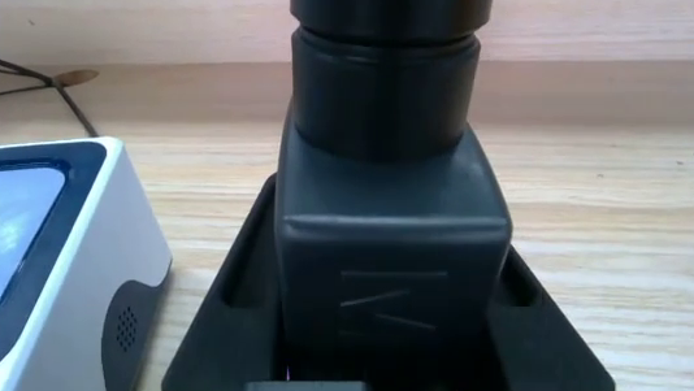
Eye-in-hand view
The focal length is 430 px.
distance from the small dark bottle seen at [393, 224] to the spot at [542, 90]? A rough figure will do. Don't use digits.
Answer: thirty-four centimetres
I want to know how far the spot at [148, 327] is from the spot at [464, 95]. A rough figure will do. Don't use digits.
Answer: fifteen centimetres
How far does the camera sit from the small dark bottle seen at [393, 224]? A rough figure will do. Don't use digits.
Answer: six centimetres
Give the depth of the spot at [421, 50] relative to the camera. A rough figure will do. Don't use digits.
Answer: six centimetres
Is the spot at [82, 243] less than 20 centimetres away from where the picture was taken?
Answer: yes
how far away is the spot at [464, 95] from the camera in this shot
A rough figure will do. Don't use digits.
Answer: seven centimetres
